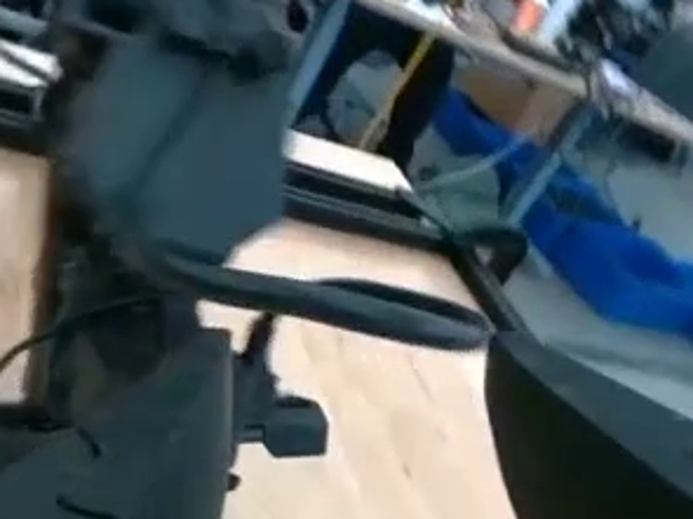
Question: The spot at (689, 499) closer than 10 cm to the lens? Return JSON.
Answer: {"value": true}

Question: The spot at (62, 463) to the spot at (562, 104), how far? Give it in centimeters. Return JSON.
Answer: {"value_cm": 333.9}

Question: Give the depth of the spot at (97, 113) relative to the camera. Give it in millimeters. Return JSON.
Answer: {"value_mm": 197}

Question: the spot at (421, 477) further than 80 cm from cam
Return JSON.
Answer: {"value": false}

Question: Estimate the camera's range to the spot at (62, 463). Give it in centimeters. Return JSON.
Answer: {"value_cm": 6.5}

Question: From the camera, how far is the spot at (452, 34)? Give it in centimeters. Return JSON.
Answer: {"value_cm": 227.5}

